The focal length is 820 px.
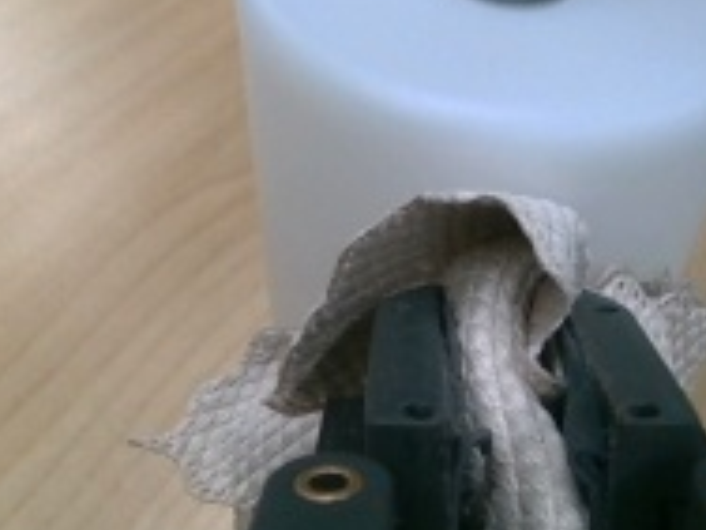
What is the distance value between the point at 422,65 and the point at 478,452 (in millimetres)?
53

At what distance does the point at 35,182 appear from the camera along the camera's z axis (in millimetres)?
266

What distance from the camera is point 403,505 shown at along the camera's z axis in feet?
0.24

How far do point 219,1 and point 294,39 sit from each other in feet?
0.78

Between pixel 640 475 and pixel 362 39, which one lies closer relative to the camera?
pixel 640 475

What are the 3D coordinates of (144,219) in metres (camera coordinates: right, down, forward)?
(-0.063, -0.013, 0.256)

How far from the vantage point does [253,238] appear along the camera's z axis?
25.0 cm

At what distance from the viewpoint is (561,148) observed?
0.342ft

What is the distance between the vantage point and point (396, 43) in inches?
4.42

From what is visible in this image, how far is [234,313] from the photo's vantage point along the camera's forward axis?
232mm

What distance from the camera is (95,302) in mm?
235

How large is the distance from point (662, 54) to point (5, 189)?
0.21 metres

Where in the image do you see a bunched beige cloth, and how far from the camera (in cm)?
[501, 479], 8.3 cm

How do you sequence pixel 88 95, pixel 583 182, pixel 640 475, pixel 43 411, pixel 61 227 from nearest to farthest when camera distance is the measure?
pixel 640 475 → pixel 583 182 → pixel 43 411 → pixel 61 227 → pixel 88 95

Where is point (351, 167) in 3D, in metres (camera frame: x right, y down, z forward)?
(0.000, -0.013, 0.109)

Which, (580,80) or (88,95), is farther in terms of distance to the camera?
(88,95)

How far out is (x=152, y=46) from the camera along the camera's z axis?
313 mm

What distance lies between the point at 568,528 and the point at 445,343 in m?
0.02

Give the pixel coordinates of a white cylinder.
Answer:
(501, 65)
